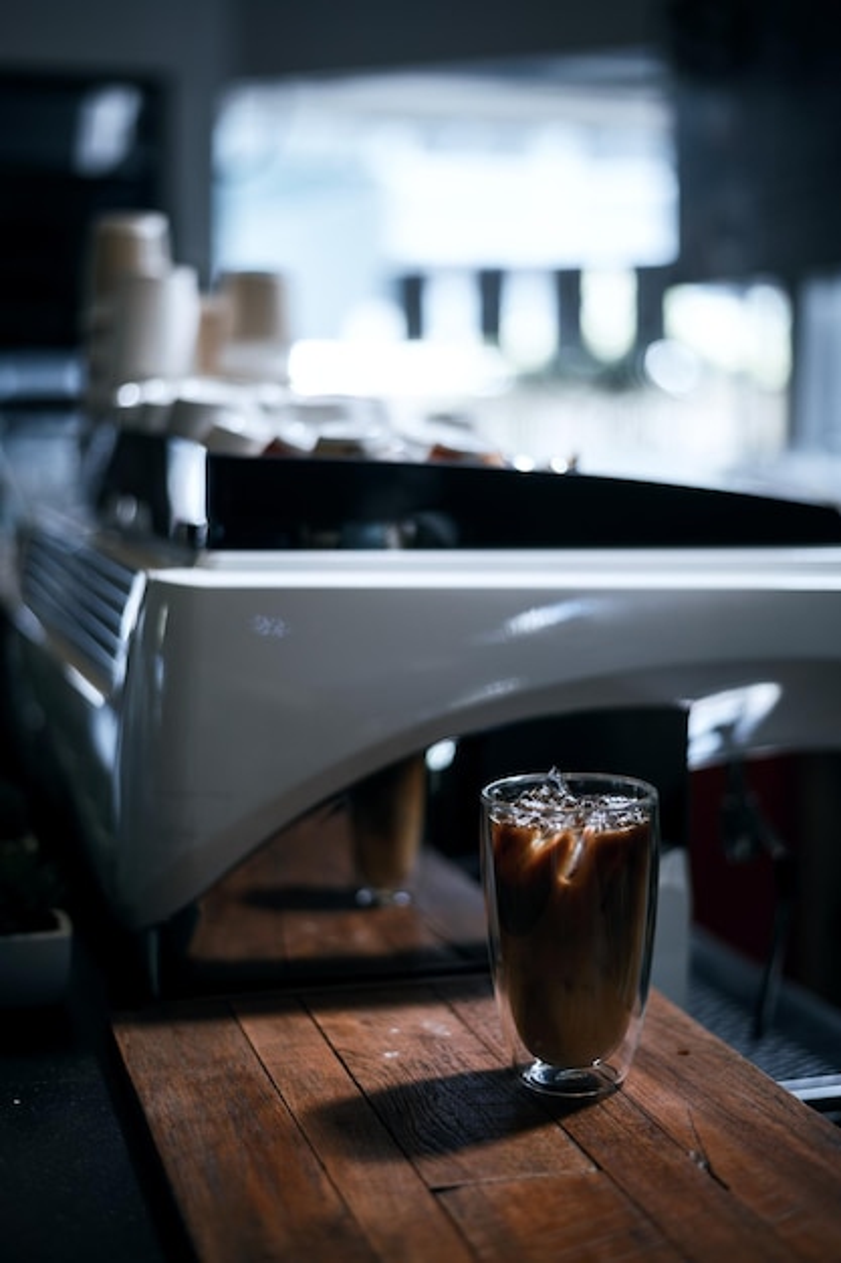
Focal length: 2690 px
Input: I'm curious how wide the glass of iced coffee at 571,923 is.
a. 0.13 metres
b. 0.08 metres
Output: b.
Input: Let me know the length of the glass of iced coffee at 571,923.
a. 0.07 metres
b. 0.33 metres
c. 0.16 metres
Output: c.
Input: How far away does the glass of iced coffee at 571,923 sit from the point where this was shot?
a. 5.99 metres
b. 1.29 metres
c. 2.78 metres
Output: b.
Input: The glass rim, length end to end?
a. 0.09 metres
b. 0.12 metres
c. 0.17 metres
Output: a.
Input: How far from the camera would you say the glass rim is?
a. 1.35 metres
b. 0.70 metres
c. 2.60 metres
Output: a.
